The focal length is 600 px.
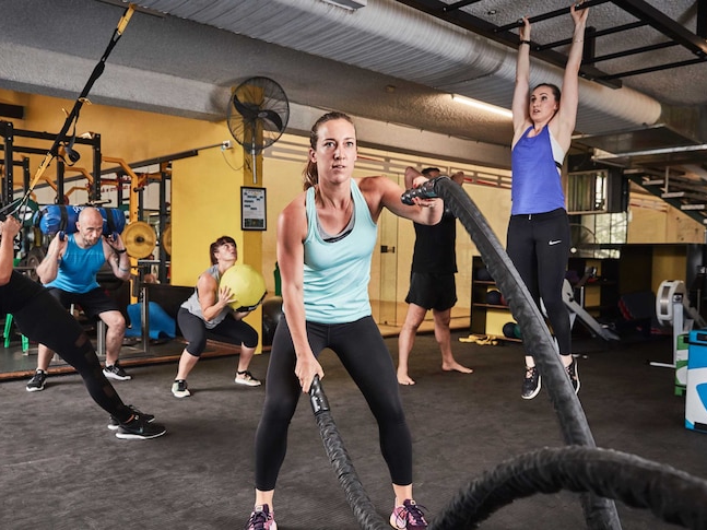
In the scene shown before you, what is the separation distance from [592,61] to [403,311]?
406 cm

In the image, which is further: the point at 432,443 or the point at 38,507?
the point at 432,443

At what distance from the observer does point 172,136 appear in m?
6.43

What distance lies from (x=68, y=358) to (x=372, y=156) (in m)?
5.06

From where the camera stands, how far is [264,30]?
3.36 metres

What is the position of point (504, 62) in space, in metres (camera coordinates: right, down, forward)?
(1.05, -1.41, 4.27)

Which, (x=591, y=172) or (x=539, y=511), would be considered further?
(x=591, y=172)

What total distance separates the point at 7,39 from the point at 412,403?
382 centimetres

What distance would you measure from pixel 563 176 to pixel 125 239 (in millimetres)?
6538

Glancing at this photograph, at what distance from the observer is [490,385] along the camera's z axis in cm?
446

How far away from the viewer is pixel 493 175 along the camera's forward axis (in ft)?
28.9

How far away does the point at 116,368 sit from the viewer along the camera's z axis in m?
4.32

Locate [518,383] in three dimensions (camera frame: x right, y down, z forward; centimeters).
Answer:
(122, 88, 456)

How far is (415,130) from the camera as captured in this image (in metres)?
7.37

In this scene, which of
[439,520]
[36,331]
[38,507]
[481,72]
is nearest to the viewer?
[439,520]

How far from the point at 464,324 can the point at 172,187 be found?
4.19m

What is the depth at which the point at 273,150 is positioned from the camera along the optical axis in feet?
19.7

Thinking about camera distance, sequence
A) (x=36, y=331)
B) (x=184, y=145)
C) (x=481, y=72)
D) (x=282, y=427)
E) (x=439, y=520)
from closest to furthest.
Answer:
1. (x=439, y=520)
2. (x=282, y=427)
3. (x=36, y=331)
4. (x=481, y=72)
5. (x=184, y=145)

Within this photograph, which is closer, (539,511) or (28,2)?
(539,511)

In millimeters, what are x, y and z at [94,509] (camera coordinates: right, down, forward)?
(-961, 909, 2155)

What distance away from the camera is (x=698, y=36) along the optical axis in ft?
12.5

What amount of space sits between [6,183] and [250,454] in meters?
3.74

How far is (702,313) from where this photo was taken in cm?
743
